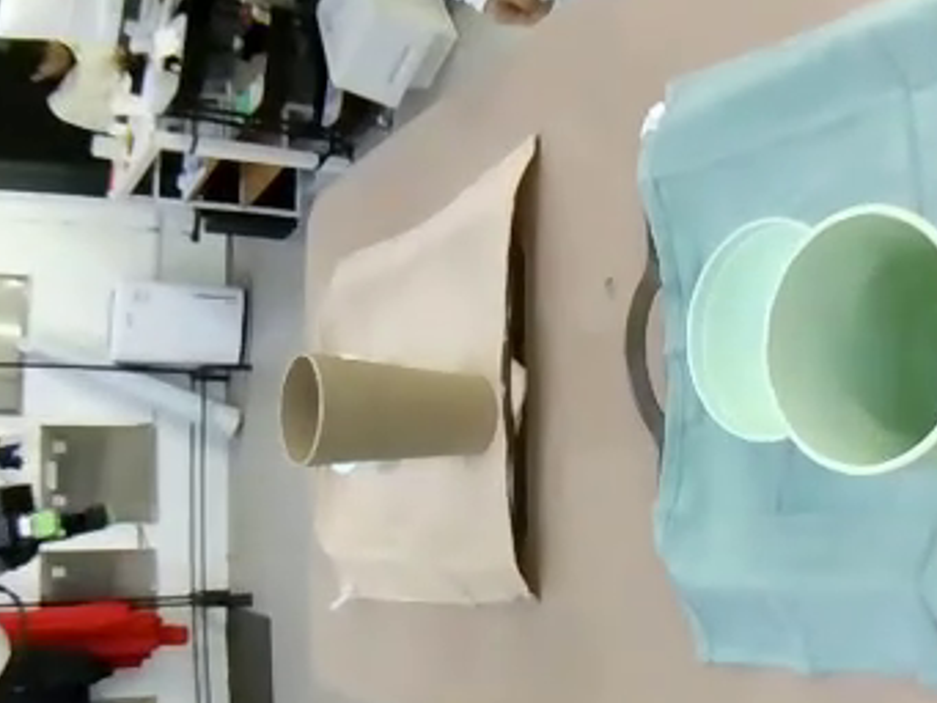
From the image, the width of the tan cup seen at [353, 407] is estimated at 70 mm.
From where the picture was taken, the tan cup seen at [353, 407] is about 710 mm away.
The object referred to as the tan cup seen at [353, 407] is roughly 170 mm long.
